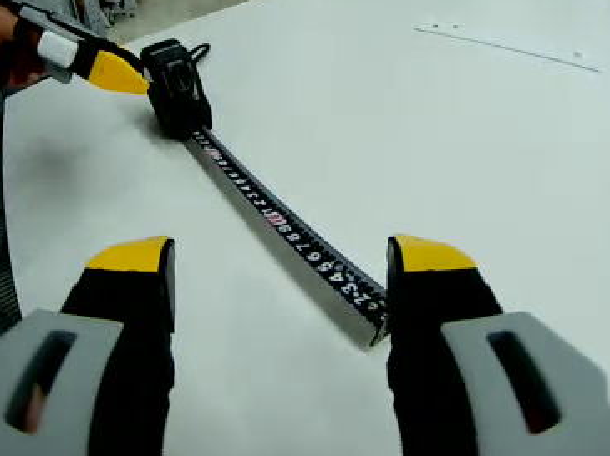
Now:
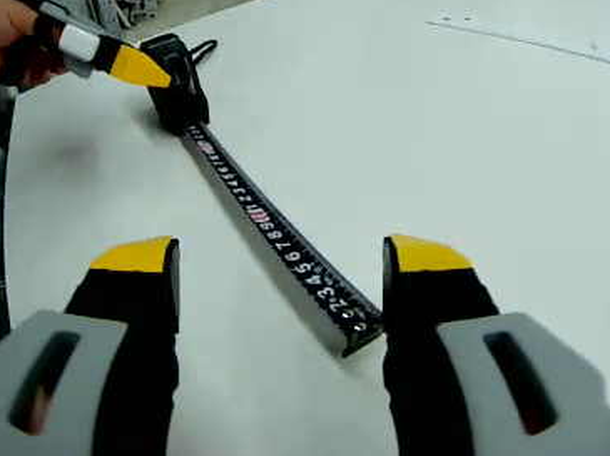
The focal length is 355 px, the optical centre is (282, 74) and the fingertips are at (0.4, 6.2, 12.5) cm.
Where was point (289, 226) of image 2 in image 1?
[307, 228]
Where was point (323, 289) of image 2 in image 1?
[346, 285]
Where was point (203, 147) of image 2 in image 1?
[209, 152]
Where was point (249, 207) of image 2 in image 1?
[265, 211]
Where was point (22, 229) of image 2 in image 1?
[24, 232]
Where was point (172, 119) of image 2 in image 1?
[174, 124]
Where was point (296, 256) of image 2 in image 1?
[317, 256]
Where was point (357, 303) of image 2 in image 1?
[379, 296]
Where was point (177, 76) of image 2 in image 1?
[183, 82]
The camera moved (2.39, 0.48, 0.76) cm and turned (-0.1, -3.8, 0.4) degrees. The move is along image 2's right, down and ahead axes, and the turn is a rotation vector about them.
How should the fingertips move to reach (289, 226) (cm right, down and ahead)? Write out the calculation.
In image 1: (307, 228)
Lens distortion: small
Without the rotation = (307, 228) rotated by (0.1, 3.8, -0.4) degrees = (332, 228)
Parallax in x = 332 - 289 = 43 px
Pixels from centre = 332 - 282 = 50 px
Depth = (focal length * move right - pixels from centre * move ahead) / parallax = (355 * 2.39 - 50 * 0.76) / 43 = (848.45 - 38) / 43 = 810.45 / 43 = 18.8 cm
Right of the camera ≈ 0.4 cm
Down from the camera ≈ 8.6 cm
From the fingertips = (right, down, depth) - fingertips = (0.4, 8.6, 18.8) - (0.4, 6.2, 12.5) = (0.0, 2.4, 6.3) cm
Between the fingers? no
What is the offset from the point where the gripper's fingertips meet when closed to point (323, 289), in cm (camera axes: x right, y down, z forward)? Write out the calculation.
In image 1: (346, 285)
Lens distortion: too large to triangulate
Estimated depth ≈ 14.5 cm
Right of the camera ≈ 1.9 cm
Down from the camera ≈ 10.2 cm
From the fingertips = (right, down, depth) - fingertips = (1.9, 10.2, 14.5) - (0.4, 6.2, 12.5) = (1.5, 4.0, 2.0) cm
Between the fingers? no
